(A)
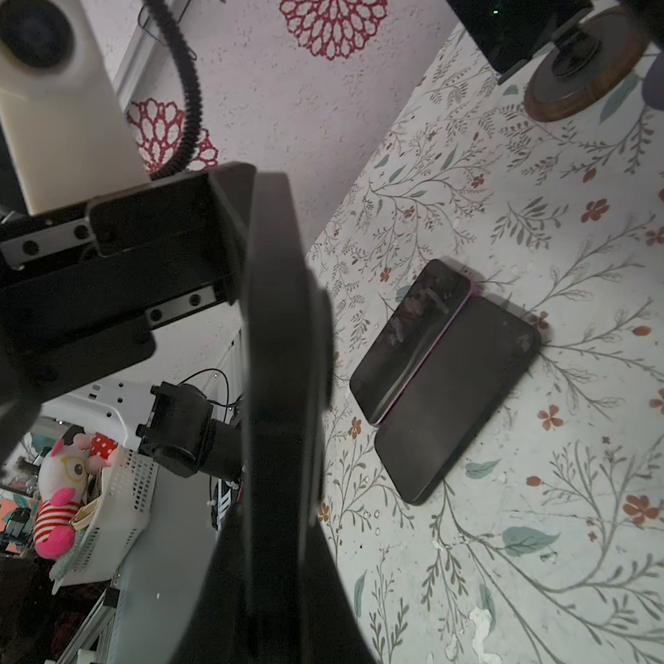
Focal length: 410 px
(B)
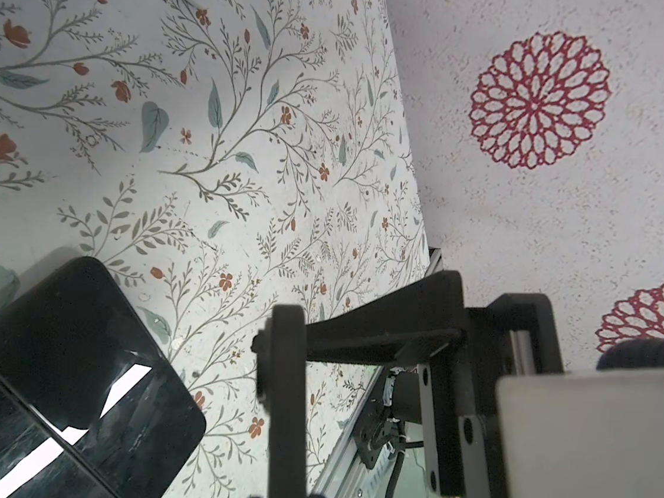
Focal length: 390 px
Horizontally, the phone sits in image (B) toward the left.
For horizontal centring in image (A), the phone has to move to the left.
